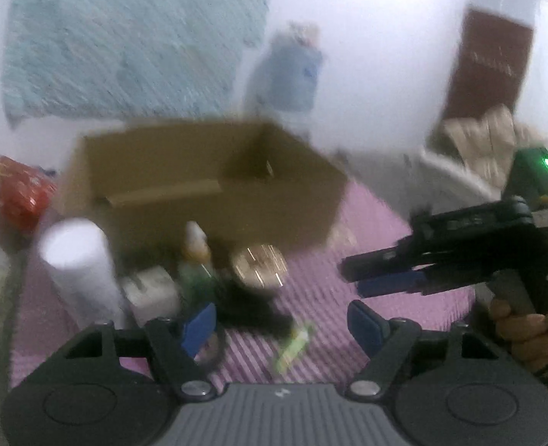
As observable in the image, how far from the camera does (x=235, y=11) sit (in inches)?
49.34

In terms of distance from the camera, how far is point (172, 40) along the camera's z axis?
3.944 ft

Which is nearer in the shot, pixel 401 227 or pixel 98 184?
pixel 98 184

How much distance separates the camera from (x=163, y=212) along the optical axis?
0.247 m

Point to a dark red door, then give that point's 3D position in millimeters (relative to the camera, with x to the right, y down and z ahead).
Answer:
(489, 63), at (2112, -1644, 1966)

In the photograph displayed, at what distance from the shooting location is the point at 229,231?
0.982 feet

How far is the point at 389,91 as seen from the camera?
209.3 cm

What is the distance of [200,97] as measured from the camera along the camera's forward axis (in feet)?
4.817

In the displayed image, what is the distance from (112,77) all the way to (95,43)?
21.3cm

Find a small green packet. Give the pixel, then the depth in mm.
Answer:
(293, 347), 246 mm

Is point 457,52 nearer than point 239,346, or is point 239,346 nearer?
point 239,346

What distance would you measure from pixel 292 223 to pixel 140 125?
0.269 metres

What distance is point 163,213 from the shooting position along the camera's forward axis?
24.8cm

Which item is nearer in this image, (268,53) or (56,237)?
(56,237)

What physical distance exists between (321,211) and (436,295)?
19.4cm

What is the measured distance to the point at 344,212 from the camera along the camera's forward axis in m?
0.478

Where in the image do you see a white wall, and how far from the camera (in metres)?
[375,71], 1.904 metres

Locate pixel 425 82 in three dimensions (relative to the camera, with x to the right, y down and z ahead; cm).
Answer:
(140.8, -134.8, 223.5)

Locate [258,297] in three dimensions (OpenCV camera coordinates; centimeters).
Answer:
(-1.6, 7.1, 27.5)

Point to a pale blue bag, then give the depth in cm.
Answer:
(289, 76), 145.3 cm

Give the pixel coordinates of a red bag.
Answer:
(21, 194)

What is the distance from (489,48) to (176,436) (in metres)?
3.369

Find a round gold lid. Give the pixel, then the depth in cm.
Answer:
[258, 268], 27.8 cm
